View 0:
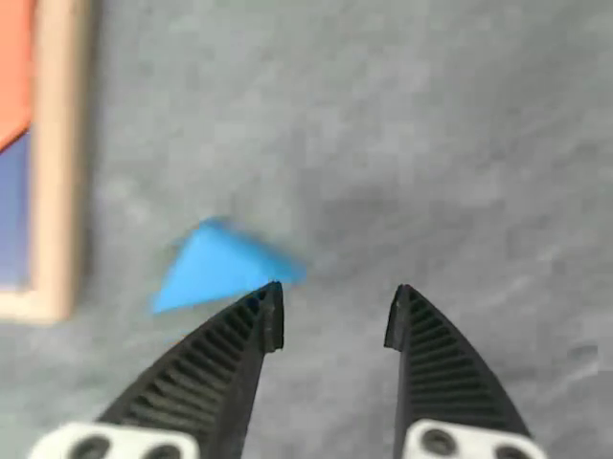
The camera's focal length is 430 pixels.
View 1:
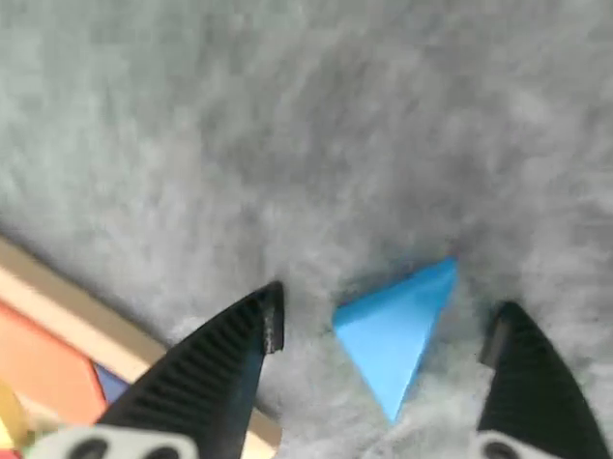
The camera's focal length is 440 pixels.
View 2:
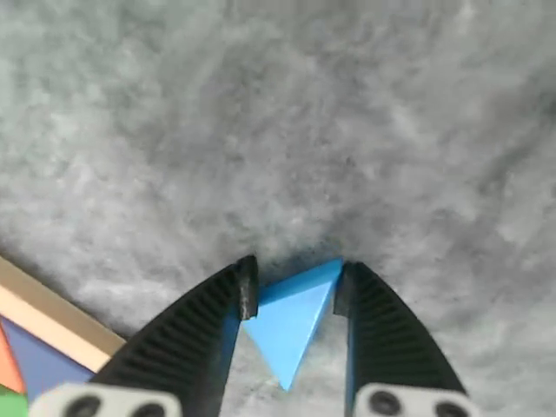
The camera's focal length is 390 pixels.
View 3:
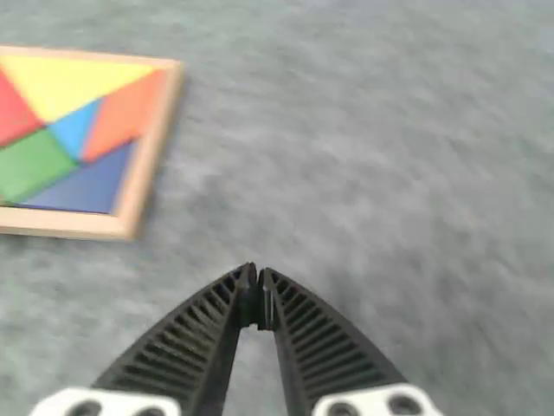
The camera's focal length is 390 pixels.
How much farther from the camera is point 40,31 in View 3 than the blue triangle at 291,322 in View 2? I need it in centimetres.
13.7

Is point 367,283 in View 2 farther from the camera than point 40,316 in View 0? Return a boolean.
false

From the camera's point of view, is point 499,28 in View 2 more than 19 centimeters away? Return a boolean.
false

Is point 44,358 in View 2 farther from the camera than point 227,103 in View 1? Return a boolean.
true

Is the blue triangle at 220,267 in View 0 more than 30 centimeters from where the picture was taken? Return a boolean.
false

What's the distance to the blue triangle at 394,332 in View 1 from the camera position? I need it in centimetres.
11.1

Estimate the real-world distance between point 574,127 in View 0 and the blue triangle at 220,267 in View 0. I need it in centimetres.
11.9

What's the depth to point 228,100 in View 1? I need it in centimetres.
10.2

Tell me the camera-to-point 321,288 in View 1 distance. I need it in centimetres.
12.1

